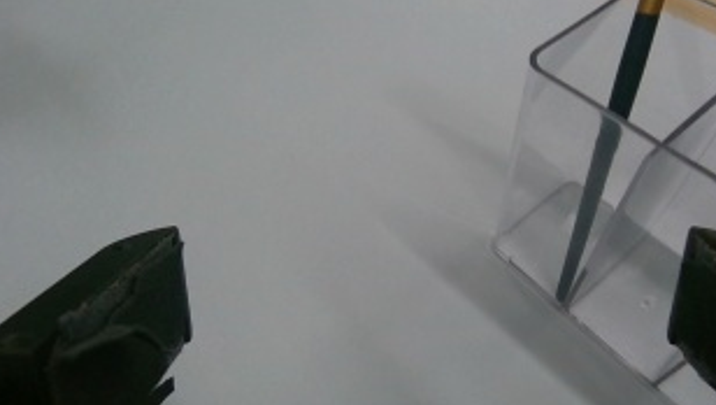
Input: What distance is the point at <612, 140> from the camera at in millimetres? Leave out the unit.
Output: 130
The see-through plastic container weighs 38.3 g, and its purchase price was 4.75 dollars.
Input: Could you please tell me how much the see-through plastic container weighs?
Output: The see-through plastic container weighs 38.3 g.
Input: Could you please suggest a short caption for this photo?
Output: Dark stick in a transparent container
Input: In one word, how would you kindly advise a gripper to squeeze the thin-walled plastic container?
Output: Gently
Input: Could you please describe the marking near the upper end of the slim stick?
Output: A gold-coloured band
